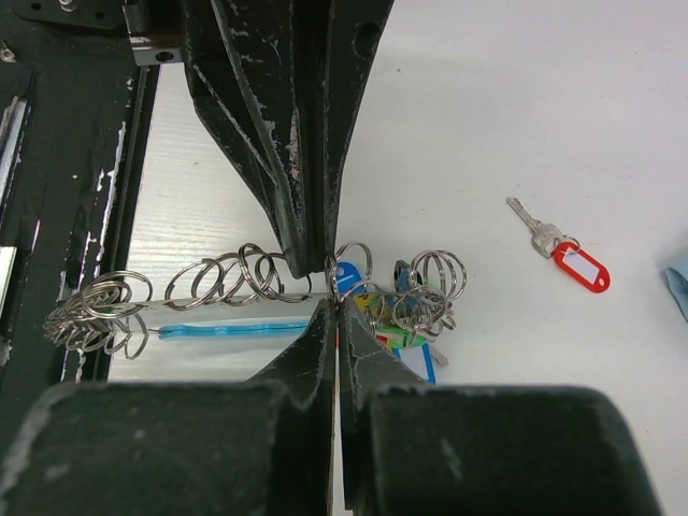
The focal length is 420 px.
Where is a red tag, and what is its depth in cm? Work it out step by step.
Pixel: (572, 258)
Opposite edges: (557, 247), (608, 288)
Size in the image = √((608 - 557)² + (288 - 247)²) = 65 px
Real size ≈ 4.8 cm
Distance = focal length × real size / size in the image = 420 × 4.8 / 65 = 31.0 cm
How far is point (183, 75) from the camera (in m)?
0.295
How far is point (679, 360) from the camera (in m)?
0.297
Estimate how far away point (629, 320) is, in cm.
29.9
